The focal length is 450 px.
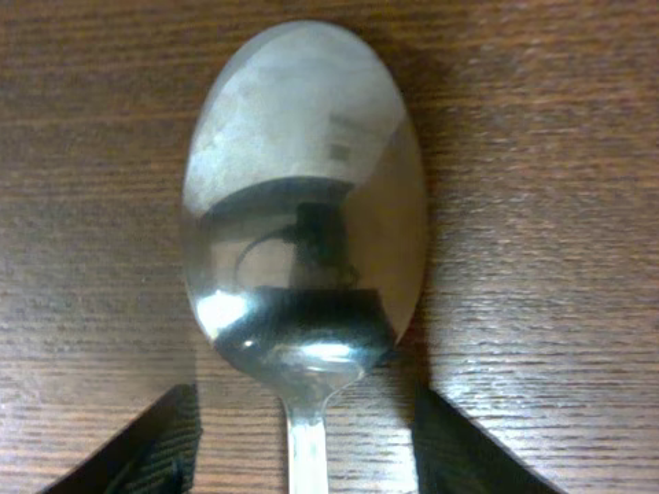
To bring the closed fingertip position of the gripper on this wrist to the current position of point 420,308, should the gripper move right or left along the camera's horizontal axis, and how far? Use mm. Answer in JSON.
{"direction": "right", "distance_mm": 25}

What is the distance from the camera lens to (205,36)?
0.08 meters

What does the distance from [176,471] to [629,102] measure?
0.339 ft

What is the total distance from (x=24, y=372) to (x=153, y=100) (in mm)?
70

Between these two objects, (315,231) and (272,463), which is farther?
(272,463)

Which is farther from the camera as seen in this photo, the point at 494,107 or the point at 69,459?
the point at 69,459

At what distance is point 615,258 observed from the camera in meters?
0.09

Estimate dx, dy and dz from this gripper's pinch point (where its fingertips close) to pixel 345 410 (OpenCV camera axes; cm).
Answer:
(1.0, 0.1, 0.3)

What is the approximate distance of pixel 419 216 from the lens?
77 millimetres

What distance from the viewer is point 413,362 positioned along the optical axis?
94mm

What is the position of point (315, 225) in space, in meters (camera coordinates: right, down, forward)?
(-0.002, -0.003, 0.069)

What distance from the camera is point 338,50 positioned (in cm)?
6.8

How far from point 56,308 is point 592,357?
0.368ft

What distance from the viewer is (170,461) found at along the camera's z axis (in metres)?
0.08

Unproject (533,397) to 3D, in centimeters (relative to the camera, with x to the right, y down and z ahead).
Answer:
(4.2, 3.1, 9.5)

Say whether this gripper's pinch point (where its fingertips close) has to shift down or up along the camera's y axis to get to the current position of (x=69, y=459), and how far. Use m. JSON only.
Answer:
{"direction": "down", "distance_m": 0.017}

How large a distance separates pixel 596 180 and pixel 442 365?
45 mm

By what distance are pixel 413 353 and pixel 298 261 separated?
0.04 meters

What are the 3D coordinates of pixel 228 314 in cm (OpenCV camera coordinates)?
(-1.7, 1.1, 7.2)

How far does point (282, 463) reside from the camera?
102mm

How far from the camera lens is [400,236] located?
0.241ft

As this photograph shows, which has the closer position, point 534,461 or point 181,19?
point 181,19

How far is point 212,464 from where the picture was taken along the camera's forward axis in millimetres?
103

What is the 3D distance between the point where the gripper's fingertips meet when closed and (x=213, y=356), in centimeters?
2.2
